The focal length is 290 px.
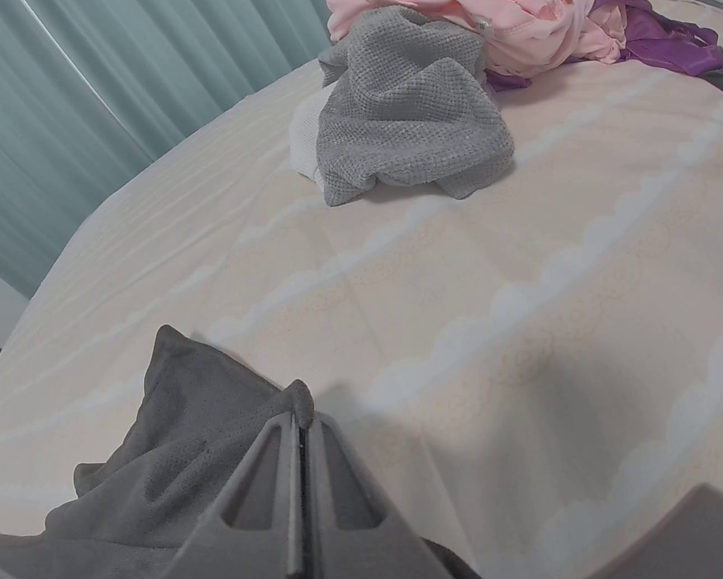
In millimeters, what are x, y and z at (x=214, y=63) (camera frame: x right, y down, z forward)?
(-566, -943, 883)

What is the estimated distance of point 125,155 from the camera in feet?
3.212

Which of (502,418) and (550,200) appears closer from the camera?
(502,418)

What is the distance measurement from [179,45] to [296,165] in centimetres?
122.2

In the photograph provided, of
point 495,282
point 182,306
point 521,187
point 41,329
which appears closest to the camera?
point 495,282

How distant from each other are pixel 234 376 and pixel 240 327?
0.039 meters

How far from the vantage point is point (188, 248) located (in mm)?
249

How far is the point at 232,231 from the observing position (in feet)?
0.769

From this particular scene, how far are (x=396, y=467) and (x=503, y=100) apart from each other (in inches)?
10.89

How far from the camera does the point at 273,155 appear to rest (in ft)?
1.022

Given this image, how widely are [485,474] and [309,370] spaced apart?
83 millimetres

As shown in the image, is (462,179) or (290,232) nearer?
(462,179)

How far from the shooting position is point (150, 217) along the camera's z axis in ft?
1.236

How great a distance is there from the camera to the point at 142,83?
81.1 centimetres

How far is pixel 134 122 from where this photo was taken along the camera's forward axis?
903 mm

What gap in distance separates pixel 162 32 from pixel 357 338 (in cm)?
141.8

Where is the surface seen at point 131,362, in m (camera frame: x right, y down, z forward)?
(-0.174, 0.060, 0.175)

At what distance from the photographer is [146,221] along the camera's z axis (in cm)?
37.1

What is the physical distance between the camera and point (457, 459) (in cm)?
9.2

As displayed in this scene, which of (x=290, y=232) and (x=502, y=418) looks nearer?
(x=502, y=418)

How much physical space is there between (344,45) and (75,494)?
389mm

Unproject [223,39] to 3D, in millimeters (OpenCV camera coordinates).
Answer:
(-506, -1018, 831)

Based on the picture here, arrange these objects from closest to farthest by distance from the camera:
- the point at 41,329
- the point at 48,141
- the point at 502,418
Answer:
the point at 502,418 < the point at 41,329 < the point at 48,141
